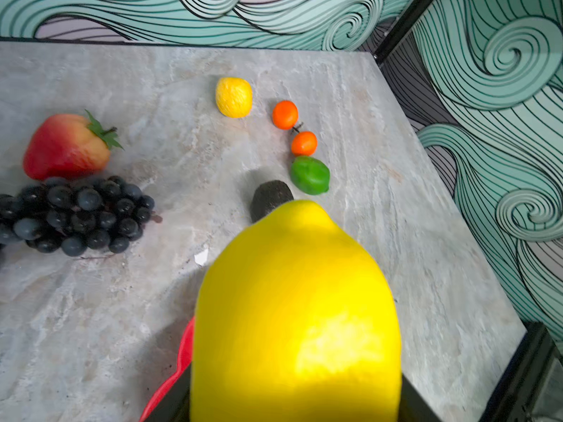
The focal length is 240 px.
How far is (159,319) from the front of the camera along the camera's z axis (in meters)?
0.26

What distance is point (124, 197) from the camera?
0.26 meters

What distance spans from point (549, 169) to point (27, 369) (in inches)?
32.15

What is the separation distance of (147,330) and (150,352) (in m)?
0.02

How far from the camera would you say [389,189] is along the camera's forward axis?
0.47 m

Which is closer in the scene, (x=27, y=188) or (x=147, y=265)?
(x=27, y=188)

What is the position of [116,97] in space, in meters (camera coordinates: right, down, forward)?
(-0.216, -0.139, 0.323)

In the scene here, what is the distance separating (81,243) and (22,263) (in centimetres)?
6.8

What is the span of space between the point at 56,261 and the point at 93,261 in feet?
0.10

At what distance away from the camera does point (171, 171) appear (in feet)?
1.04

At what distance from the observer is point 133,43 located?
1.189ft

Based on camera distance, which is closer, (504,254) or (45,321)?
(45,321)

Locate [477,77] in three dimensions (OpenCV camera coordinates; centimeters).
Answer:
(42.7, -27.1, 51.2)

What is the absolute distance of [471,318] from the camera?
0.44m

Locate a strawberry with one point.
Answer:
(67,145)

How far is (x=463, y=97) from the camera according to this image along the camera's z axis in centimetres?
54.0

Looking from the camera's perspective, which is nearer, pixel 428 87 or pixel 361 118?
pixel 361 118

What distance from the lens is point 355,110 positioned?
20.22 inches
